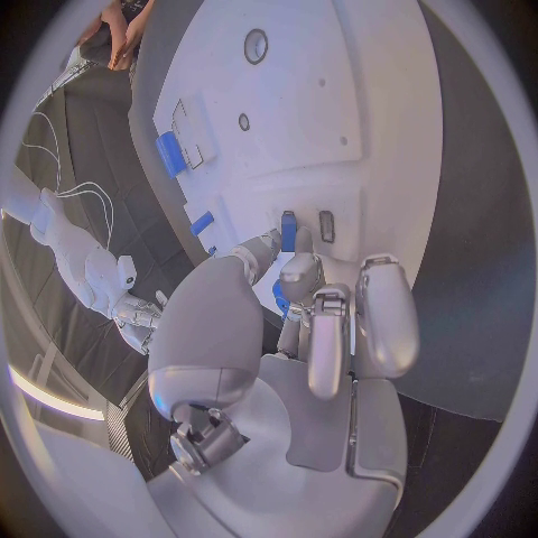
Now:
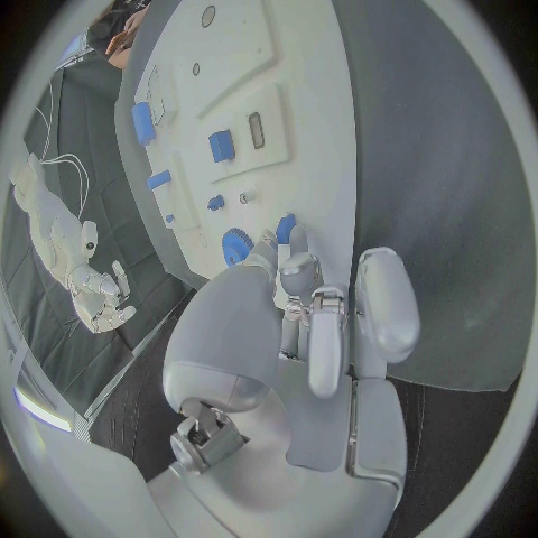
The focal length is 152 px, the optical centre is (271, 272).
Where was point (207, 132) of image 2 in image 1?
[262, 197]
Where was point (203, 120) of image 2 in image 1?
[254, 179]
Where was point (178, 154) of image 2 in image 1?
[220, 198]
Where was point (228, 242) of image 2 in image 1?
[281, 292]
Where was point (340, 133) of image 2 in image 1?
[408, 254]
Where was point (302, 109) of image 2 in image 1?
[378, 220]
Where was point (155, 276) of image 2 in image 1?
[183, 271]
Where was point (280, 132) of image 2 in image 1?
[354, 239]
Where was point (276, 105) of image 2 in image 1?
[354, 213]
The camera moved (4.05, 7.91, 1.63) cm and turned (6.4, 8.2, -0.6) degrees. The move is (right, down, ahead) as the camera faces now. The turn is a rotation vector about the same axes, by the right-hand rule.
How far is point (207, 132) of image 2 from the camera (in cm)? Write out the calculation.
In image 1: (262, 197)
Lens distortion: too large to triangulate
Depth ≈ 13.3 cm
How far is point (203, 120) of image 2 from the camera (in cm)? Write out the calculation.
In image 1: (254, 179)
Lens distortion: too large to triangulate
Depth ≈ 13.0 cm
